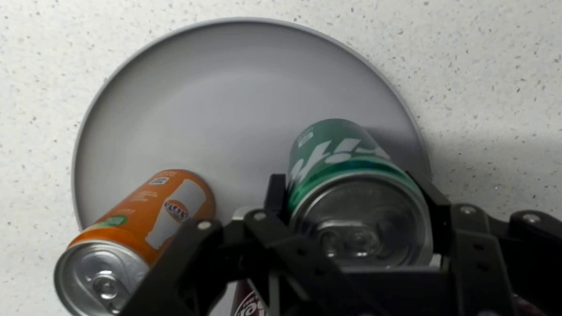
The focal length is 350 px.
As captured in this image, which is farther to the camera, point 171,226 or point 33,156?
point 33,156

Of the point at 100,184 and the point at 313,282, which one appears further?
the point at 100,184

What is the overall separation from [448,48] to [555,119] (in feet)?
0.314

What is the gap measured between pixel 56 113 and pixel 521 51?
0.335 metres

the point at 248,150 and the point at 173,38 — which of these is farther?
the point at 248,150

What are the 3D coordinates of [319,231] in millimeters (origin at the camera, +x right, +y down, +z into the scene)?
(15, 30, 140)

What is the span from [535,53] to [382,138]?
0.116 m

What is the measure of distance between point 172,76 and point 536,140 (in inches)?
10.50

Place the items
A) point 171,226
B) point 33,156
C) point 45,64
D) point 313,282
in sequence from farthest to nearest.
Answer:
point 33,156 > point 45,64 > point 171,226 > point 313,282

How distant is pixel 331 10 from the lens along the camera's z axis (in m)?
0.233

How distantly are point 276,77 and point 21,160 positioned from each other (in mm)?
210

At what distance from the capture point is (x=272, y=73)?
0.793 feet

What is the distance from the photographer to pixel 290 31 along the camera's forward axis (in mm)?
225

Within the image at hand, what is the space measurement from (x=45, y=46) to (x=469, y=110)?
305 millimetres

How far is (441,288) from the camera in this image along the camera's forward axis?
8.7 centimetres

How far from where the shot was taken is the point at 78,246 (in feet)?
0.551

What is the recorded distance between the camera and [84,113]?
24.1 cm

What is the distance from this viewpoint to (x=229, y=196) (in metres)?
0.270

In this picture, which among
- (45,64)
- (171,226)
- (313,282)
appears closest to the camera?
(313,282)

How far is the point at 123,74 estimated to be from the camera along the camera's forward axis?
235mm

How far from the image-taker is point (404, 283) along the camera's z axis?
0.295 ft

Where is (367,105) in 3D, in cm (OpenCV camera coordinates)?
(6.1, -3.7, 24.4)

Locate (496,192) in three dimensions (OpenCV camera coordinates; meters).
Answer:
(0.165, 0.026, 0.266)
